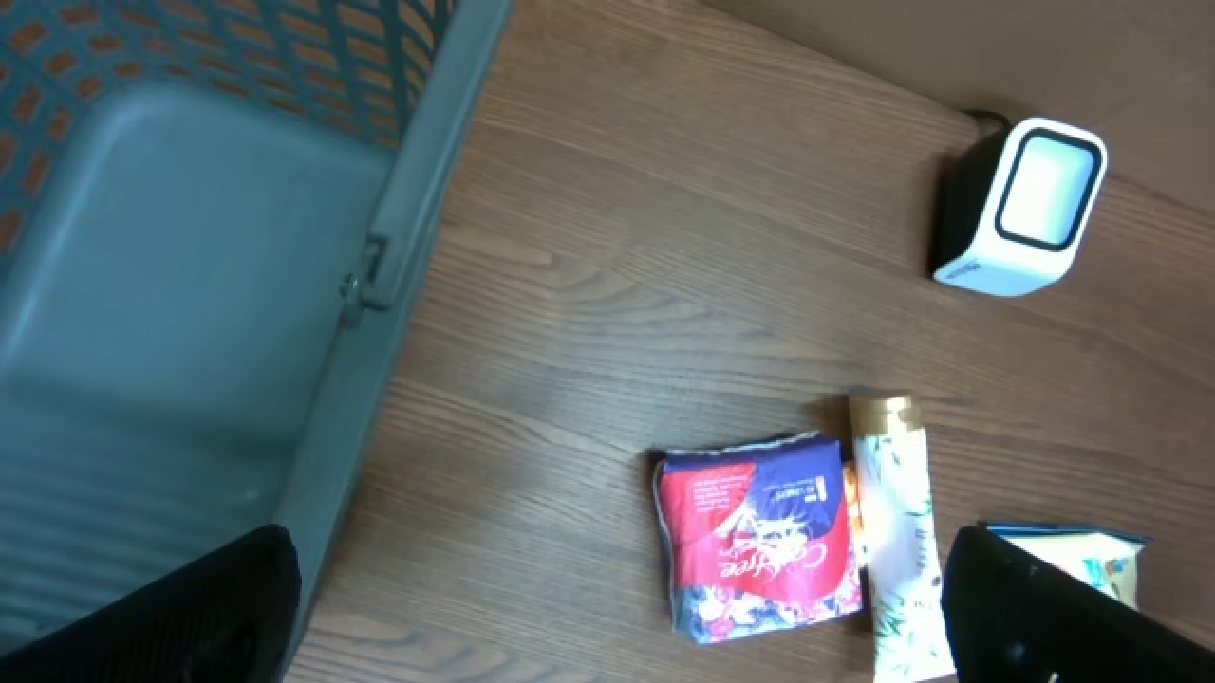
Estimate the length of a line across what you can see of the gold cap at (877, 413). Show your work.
Actual size ≈ 4.7 cm
Endpoints: (850, 416), (918, 411)
Size in pixels = √((918 - 850)² + (416 - 411)²) = 68 px
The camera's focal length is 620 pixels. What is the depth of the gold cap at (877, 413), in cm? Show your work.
Distance from the camera = focal length · actual size / size in pixels = 620 · 4.7 / 68 = 42.9 cm
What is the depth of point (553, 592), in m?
0.439
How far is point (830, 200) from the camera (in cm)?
52.0
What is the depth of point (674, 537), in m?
0.412
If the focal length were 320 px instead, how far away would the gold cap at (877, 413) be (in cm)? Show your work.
Distance from the camera = focal length · actual size / size in pixels = 320 · 4.7 / 68 = 22.1 cm
